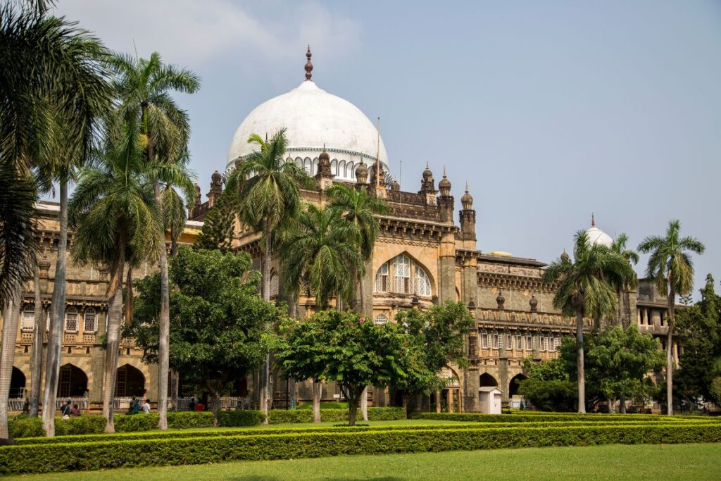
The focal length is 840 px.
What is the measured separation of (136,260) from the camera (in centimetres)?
3291

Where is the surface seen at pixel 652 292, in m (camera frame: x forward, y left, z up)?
(76.44, -26.71, -4.77)

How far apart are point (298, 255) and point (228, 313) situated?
4.65 m

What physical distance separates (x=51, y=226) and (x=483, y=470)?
36.4m

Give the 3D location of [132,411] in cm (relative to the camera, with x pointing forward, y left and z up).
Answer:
(4003, 1092, -820)

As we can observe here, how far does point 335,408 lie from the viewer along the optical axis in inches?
1750

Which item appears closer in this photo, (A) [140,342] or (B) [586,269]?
(A) [140,342]

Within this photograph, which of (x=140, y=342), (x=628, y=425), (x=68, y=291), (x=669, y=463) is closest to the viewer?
(x=669, y=463)

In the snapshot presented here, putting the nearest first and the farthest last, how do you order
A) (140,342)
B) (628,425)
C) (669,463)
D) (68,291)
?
1. (669,463)
2. (628,425)
3. (140,342)
4. (68,291)

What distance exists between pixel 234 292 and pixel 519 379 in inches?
1226

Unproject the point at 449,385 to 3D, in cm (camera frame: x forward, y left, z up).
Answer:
(5172, -552, -898)

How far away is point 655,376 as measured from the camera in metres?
62.9

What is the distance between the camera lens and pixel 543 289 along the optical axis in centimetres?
6981

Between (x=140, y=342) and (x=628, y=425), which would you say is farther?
(x=140, y=342)

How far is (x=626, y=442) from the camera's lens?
1134 inches

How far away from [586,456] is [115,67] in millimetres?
22873

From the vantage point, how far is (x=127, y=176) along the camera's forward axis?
103 feet

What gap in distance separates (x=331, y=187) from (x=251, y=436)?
20.8m

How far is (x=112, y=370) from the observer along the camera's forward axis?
104 feet

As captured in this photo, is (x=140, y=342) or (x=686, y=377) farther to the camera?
(x=686, y=377)

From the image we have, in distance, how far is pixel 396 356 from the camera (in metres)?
32.2

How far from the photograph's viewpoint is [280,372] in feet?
152

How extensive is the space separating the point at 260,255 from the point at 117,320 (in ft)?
62.4
